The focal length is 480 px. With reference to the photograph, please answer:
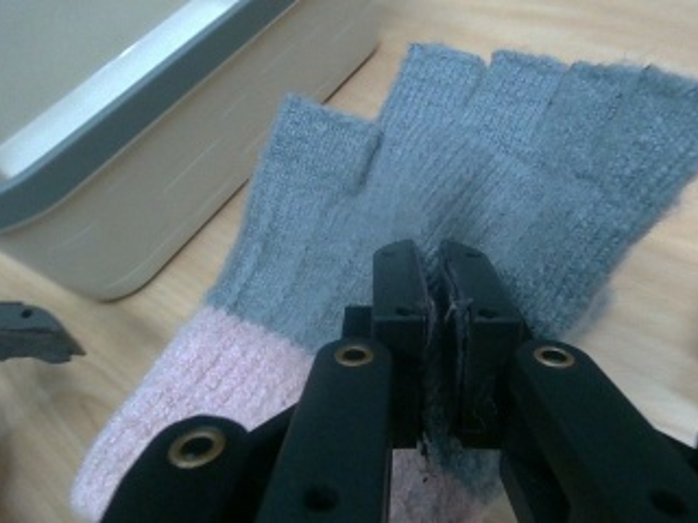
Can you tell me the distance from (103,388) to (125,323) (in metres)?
0.032

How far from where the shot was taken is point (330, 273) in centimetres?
10.5

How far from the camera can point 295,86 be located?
262mm

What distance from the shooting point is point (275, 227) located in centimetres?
11.4

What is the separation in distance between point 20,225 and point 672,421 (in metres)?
0.253

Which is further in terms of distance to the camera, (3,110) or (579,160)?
(3,110)

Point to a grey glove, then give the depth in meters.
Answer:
(526, 140), 0.098 meters

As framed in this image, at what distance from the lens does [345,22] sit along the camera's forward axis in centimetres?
27.2

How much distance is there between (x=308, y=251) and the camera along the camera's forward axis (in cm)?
10.9

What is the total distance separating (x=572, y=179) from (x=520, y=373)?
0.144 feet

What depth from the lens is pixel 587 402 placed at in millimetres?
58

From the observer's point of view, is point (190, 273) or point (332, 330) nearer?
point (332, 330)

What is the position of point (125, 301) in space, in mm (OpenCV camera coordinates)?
(-111, 20, 244)

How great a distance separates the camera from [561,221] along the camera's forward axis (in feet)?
0.291

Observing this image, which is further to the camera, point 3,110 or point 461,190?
point 3,110

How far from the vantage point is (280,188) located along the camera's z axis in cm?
11.6

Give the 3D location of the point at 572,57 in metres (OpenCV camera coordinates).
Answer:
(0.138, -0.126, 0.282)

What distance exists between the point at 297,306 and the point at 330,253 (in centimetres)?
1.4
